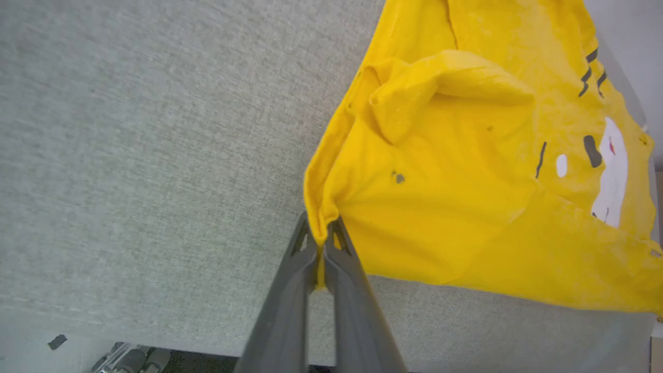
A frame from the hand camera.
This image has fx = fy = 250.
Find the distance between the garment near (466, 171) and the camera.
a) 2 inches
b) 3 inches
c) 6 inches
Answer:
c
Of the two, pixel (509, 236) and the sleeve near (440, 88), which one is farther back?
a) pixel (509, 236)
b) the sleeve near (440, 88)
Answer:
a
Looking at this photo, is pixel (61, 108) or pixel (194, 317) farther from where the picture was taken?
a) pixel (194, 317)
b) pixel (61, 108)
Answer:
a
